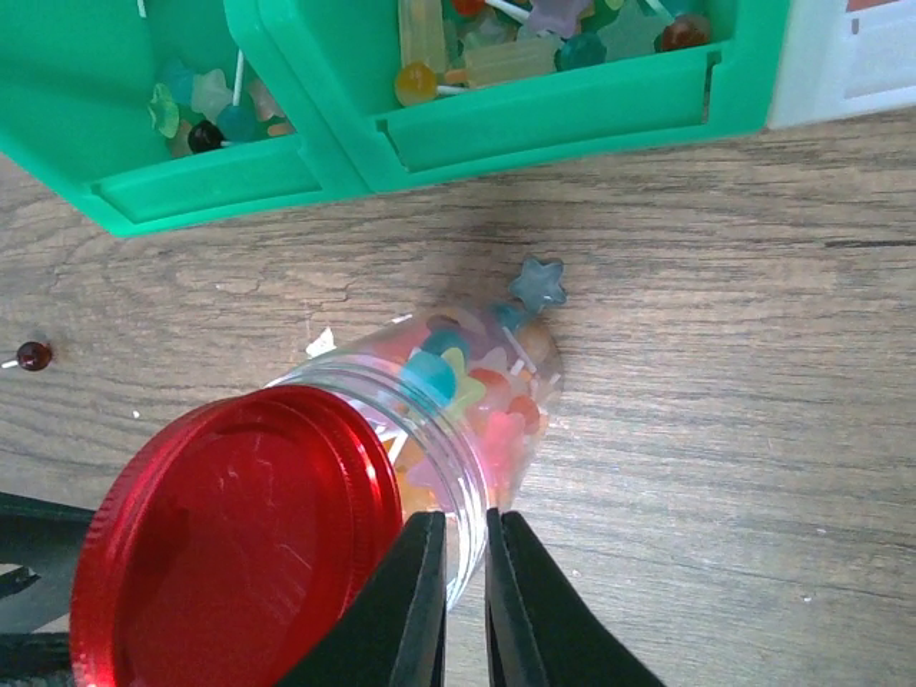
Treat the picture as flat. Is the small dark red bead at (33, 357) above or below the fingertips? above
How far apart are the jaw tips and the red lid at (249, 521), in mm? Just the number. 37
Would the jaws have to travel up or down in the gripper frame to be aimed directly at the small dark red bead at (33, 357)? down
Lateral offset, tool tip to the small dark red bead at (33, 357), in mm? left: 229
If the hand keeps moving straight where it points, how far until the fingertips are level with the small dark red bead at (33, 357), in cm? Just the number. 18.9
